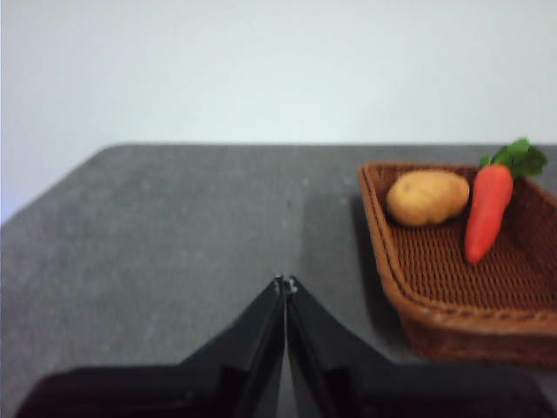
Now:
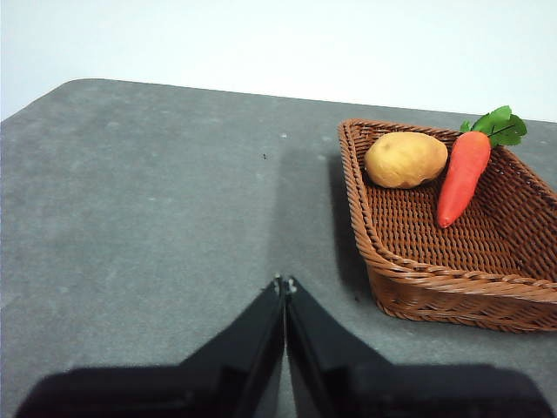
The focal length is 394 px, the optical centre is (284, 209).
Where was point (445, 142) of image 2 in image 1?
[466, 177]
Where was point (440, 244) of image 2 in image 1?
[470, 281]
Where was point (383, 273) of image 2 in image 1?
[411, 317]
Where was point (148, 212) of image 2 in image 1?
[181, 266]
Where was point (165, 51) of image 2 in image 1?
[191, 113]
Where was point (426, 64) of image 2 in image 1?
[439, 101]
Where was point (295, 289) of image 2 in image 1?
on the gripper
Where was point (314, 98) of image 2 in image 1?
[333, 143]
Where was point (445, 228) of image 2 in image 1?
[474, 264]
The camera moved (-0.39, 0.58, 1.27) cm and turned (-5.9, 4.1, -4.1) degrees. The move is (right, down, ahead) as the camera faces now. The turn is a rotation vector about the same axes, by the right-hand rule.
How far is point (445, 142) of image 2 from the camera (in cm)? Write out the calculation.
In image 1: (466, 177)
Lens distortion: small
Without the rotation = (466, 177) rotated by (5.9, -4.1, 4.1) degrees = (438, 149)
Parallax in x = 438 - 445 = -7 px, too small to triangulate
Estimated depth ≈ 45.8 cm
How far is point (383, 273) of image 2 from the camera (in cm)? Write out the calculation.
In image 1: (411, 317)
Lens distortion: small
Without the rotation = (411, 317) rotated by (5.9, -4.1, 4.1) degrees = (372, 280)
Parallax in x = 372 - 383 = -11 px
Pixels from centre = 372 - 284 = 88 px
Depth = (focal length · move right - pixels from centre · move ahead) / parallax = (394 · (-0.39) - 88 · 1.27) / (-11) = (-153.66 - 111.76) / (-11) = -265.42 / (-11) = 24.1 cm
